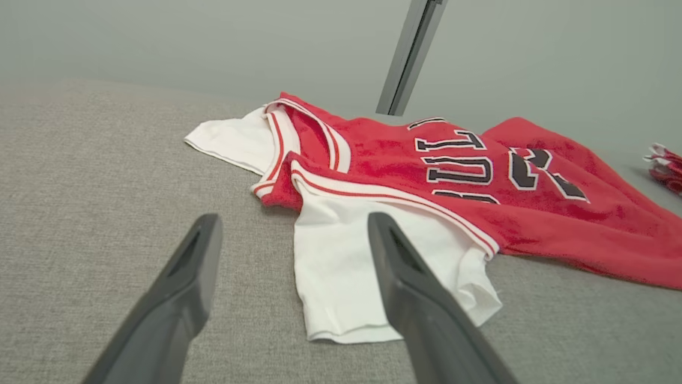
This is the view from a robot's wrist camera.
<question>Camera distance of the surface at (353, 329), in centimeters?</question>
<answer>Approx. 19.8 cm.</answer>
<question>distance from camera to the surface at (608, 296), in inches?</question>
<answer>Approx. 10.7 in.</answer>
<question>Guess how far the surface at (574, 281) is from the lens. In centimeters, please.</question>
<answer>Approx. 27.5 cm.</answer>
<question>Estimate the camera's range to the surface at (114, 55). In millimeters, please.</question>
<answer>Approx. 630 mm.</answer>
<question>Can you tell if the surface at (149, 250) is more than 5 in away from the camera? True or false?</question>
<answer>True.</answer>
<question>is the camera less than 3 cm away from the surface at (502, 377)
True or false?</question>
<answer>False.</answer>
